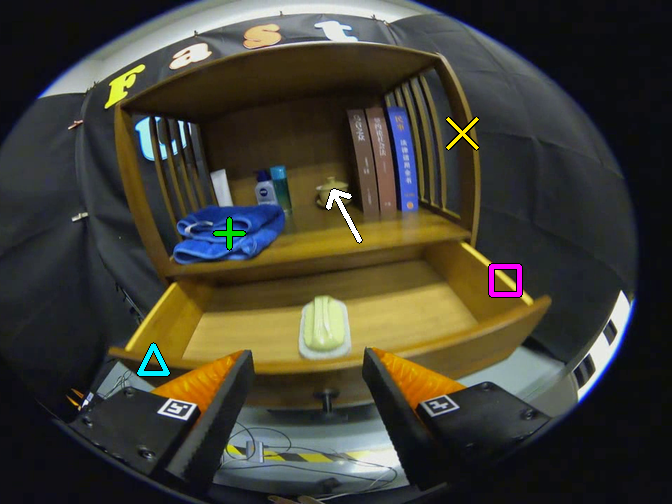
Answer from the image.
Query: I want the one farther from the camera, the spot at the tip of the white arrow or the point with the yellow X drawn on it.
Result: spot at the tip of the white arrow
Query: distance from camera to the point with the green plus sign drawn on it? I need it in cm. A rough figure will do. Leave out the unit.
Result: 35
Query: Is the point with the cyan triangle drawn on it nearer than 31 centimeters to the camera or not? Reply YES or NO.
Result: YES
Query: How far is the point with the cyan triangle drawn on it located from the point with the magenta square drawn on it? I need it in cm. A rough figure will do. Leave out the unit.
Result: 43
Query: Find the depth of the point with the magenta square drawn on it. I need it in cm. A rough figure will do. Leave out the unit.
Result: 24
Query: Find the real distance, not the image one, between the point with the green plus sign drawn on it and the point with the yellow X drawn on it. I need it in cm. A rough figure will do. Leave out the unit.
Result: 43
